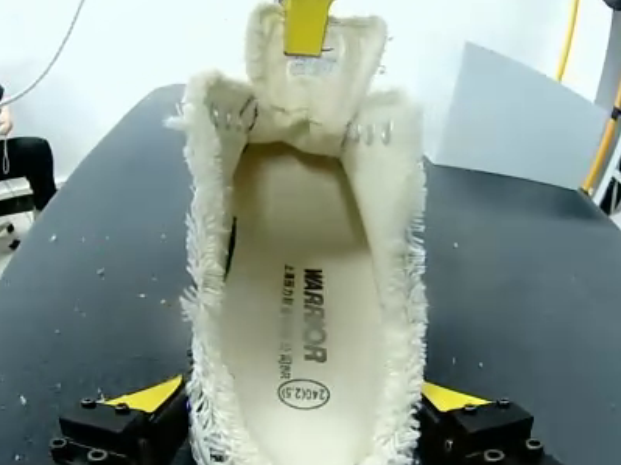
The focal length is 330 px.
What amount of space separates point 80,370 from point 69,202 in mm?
166

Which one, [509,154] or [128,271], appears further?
[509,154]

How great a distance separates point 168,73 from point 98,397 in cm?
155.8

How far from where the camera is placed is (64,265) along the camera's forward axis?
0.16 metres

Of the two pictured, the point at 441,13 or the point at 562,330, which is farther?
the point at 441,13

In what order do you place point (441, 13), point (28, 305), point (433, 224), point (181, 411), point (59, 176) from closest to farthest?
point (181, 411)
point (28, 305)
point (433, 224)
point (441, 13)
point (59, 176)

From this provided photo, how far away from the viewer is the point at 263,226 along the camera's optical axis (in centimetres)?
14.9

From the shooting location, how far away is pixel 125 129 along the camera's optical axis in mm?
351

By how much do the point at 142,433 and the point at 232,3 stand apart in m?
1.54

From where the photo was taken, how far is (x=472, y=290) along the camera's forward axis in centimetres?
18.3

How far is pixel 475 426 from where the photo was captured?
0.06 meters

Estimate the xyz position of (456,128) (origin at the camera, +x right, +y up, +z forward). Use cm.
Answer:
(15.2, 11.2, 31.0)

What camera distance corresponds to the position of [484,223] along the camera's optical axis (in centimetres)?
24.9

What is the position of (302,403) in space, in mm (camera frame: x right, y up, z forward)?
(-2, -53, 93)

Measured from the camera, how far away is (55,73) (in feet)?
3.73

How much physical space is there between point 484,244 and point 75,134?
187.3cm

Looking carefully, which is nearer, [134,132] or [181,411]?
[181,411]

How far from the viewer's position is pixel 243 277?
0.430 feet

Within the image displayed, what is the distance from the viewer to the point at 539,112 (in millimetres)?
301

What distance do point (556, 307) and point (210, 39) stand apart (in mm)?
1526

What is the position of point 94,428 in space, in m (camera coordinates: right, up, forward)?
(-0.051, -0.044, 0.054)

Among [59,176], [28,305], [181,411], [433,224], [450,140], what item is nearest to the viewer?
[181,411]

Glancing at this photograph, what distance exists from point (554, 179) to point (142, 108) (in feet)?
2.01
